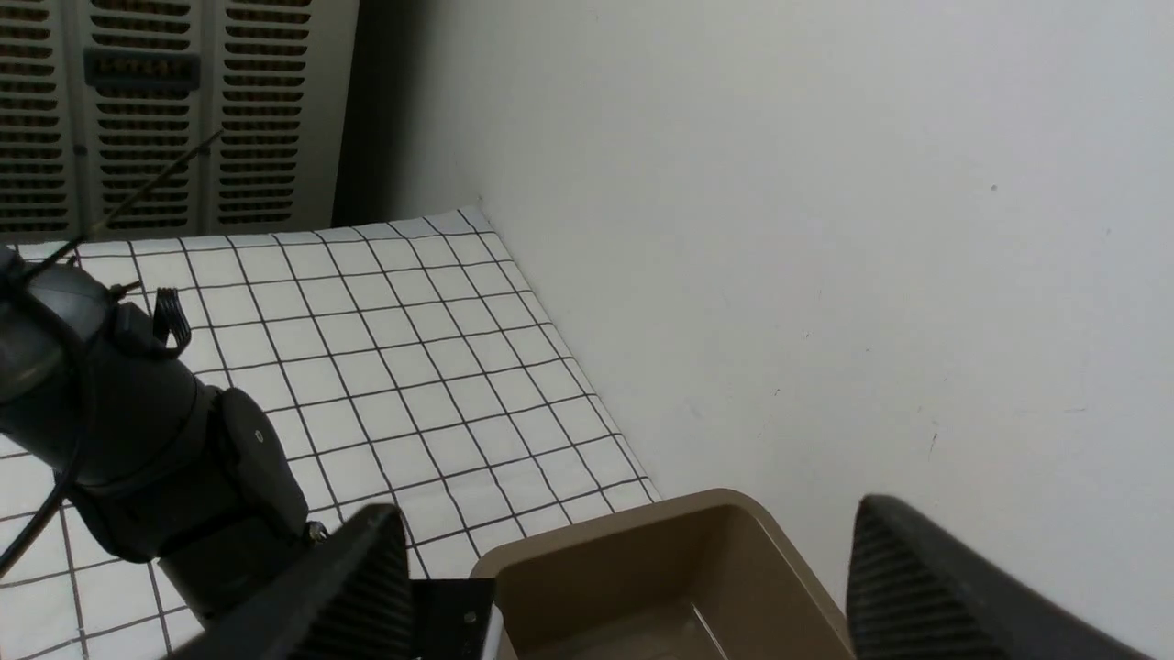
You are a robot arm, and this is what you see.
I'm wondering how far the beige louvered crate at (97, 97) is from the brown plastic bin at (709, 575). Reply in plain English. The distance is about 28 in.
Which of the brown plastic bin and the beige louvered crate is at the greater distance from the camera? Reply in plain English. I think the beige louvered crate.
